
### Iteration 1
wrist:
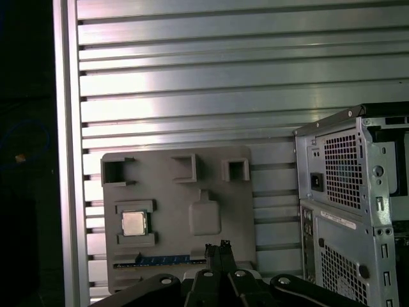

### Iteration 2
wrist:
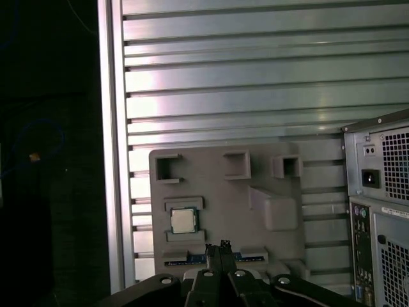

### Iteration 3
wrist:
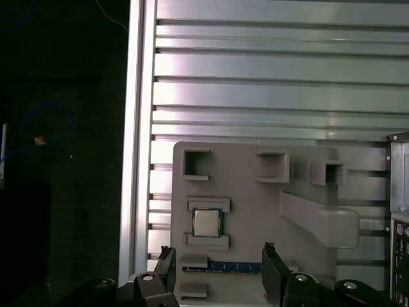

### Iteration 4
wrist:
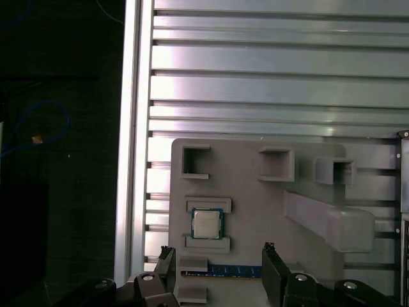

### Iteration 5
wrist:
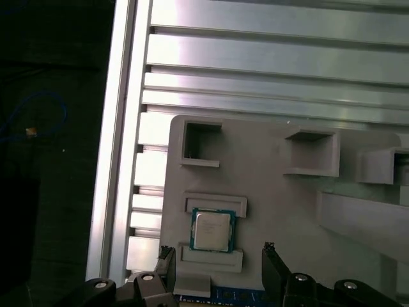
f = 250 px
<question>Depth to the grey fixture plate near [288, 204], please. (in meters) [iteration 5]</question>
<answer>0.232 meters.</answer>
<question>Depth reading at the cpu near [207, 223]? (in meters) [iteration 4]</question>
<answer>0.298 meters.</answer>
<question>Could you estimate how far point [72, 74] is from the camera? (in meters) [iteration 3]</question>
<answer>1.199 meters.</answer>
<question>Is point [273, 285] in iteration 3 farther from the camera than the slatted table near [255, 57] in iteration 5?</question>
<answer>No.</answer>
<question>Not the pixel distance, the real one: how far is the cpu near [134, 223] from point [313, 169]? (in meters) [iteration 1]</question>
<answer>0.261 meters.</answer>
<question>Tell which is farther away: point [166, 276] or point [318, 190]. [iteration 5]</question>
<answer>Point [318, 190].</answer>
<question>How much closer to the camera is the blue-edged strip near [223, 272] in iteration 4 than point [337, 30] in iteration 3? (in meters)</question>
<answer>0.049 meters.</answer>
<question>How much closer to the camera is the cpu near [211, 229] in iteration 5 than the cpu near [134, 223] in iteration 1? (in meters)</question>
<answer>0.139 meters.</answer>
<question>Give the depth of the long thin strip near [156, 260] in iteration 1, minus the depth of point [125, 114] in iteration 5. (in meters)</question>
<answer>0.105 meters.</answer>
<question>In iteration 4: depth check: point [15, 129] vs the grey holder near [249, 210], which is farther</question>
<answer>Point [15, 129].</answer>
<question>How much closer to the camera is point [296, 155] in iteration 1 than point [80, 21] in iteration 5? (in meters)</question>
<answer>0.757 meters.</answer>
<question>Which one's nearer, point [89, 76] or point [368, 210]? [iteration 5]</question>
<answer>Point [368, 210].</answer>
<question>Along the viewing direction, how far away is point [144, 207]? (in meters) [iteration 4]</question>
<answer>0.321 meters.</answer>
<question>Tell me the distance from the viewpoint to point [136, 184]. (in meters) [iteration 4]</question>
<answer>0.322 meters.</answer>
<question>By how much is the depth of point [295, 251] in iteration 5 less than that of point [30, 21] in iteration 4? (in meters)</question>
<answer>0.961 meters.</answer>
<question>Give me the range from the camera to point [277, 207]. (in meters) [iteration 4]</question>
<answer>0.312 meters.</answer>
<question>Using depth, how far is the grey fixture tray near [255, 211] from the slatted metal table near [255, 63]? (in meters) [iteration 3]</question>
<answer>0.199 meters.</answer>
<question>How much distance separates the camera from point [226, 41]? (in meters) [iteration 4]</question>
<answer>0.326 meters.</answer>
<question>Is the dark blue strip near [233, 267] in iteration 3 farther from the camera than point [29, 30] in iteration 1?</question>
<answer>No.</answer>
